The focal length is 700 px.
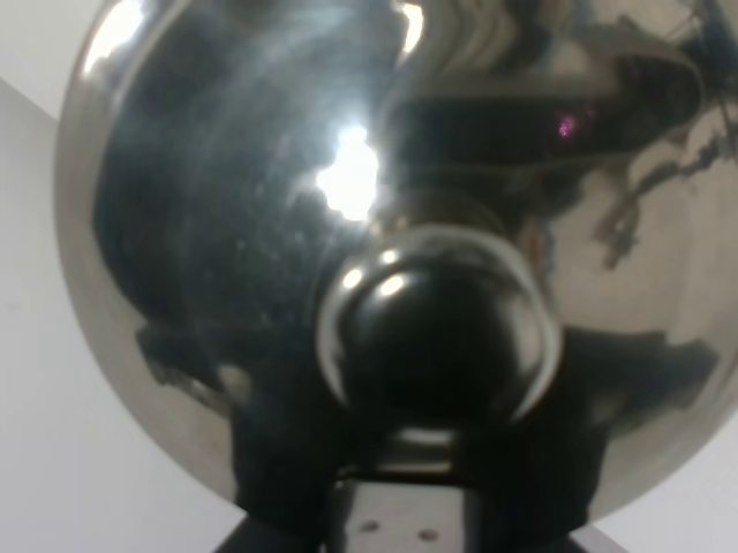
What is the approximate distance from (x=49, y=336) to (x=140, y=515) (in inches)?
3.78

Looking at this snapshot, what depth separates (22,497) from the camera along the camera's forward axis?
315 millimetres

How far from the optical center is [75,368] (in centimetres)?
34.1

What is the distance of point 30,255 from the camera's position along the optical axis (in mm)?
353

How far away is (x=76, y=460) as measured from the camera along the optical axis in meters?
0.327

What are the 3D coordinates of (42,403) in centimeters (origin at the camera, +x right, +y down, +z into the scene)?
(-15.3, 6.1, 33.3)

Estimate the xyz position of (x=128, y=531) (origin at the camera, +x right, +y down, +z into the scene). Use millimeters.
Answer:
(-108, 116, 319)

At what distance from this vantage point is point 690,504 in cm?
28.7

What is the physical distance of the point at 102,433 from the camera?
1.095 feet

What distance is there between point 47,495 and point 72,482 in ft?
0.037

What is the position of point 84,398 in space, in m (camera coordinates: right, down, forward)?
(-0.135, 0.059, 0.338)

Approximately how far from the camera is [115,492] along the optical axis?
325mm

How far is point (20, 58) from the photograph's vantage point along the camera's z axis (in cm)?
36.4

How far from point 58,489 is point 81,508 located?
0.045 feet

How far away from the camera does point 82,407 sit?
1.103ft

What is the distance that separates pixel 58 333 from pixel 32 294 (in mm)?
24
